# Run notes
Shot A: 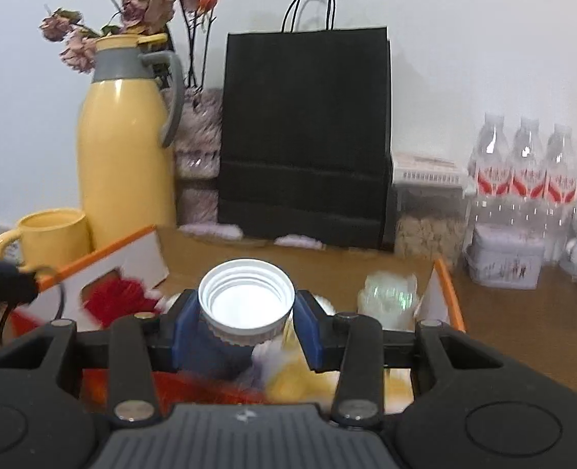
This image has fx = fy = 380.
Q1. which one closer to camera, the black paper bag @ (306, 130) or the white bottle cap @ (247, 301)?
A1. white bottle cap

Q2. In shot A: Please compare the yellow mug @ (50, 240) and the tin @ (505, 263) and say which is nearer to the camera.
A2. yellow mug

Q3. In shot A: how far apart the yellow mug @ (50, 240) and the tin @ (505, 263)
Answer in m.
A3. 0.581

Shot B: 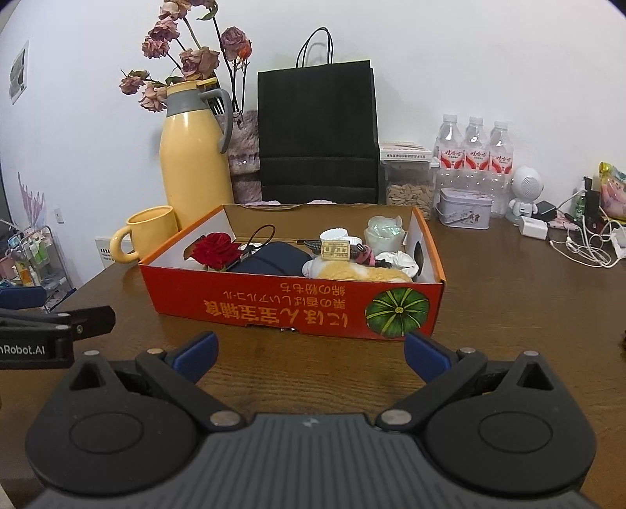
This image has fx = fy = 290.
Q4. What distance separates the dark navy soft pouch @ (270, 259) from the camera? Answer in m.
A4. 0.357

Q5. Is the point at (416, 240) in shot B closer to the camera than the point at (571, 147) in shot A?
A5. Yep.

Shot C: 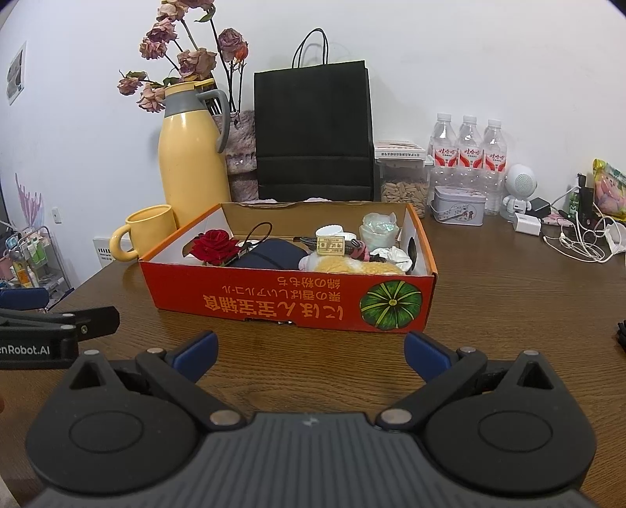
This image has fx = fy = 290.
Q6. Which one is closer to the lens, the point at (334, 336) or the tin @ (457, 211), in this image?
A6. point at (334, 336)

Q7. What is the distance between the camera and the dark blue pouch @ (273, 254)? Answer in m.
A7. 0.373

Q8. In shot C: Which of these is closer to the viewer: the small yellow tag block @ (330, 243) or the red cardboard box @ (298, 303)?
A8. red cardboard box

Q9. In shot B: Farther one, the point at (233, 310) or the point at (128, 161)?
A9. point at (128, 161)

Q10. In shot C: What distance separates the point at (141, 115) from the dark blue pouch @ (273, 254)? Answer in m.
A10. 0.797

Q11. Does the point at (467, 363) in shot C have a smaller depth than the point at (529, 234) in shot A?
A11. Yep.

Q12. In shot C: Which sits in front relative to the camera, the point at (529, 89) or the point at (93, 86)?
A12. point at (529, 89)

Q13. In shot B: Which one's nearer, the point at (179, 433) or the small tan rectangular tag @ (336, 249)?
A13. point at (179, 433)

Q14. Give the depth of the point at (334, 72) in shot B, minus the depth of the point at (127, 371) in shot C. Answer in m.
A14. 0.416

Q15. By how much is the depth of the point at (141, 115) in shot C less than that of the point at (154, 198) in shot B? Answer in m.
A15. 0.133

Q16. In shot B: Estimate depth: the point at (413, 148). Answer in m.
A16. 0.507

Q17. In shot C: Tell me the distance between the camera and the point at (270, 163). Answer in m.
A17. 0.623

